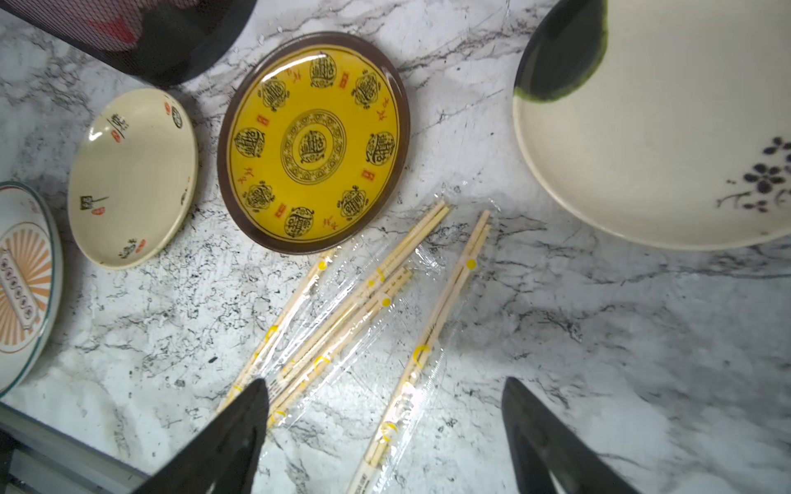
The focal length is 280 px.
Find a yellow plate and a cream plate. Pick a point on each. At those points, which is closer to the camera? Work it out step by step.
Yellow plate: pixel (314, 134), depth ≈ 21.3 cm
Cream plate: pixel (136, 161), depth ≈ 26.5 cm
Compare the depths: 21.3 < 26.5
Closer to the camera: yellow plate
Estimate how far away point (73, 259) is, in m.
0.278
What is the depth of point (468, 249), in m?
0.175
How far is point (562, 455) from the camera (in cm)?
6.5
